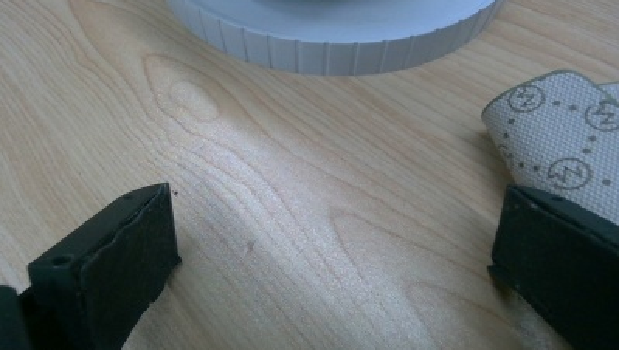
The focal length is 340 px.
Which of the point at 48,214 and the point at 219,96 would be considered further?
the point at 219,96

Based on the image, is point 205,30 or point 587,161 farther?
point 205,30

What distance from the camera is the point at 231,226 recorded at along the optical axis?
99 mm

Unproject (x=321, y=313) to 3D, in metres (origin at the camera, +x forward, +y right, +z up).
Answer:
(0.089, 0.003, -0.037)

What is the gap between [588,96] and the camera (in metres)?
0.090

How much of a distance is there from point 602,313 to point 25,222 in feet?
0.472

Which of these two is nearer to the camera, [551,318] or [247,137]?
[551,318]

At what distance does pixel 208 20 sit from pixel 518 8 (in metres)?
0.130

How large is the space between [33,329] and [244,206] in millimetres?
57

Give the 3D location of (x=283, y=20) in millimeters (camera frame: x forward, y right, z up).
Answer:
(122, -10, 56)

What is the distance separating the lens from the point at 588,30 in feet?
0.459

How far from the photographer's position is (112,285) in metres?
0.062

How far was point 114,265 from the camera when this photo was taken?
0.203ft

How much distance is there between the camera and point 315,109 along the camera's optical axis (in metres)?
0.120

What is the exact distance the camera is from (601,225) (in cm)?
6.3

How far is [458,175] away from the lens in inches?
4.26

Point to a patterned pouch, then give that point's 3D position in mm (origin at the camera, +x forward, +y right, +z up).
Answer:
(573, 137), at (88, 68, 10)

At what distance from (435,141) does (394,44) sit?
3.7 cm
